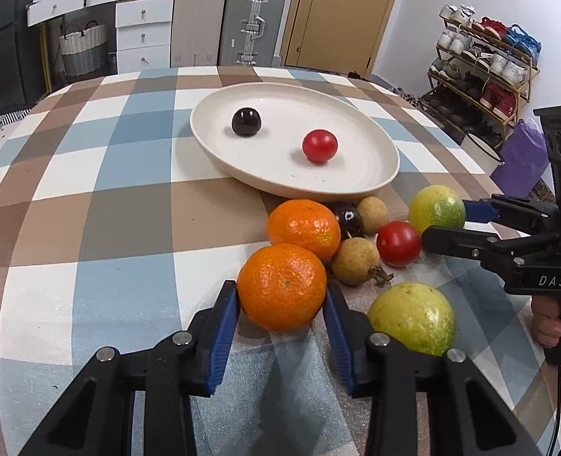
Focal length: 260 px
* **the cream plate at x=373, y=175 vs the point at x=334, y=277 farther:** The cream plate at x=373, y=175
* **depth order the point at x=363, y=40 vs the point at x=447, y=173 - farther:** The point at x=363, y=40
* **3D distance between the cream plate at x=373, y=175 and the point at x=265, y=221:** 0.139 m
